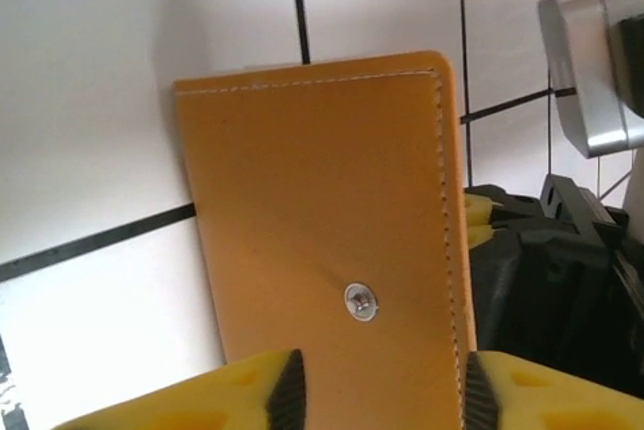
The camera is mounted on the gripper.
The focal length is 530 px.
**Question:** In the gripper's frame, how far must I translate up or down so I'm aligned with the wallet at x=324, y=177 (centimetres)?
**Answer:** Go 2.1 cm up.

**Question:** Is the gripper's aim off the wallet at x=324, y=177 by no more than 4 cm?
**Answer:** Yep.

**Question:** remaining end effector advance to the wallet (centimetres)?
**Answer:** The wallet: 3.6 cm.

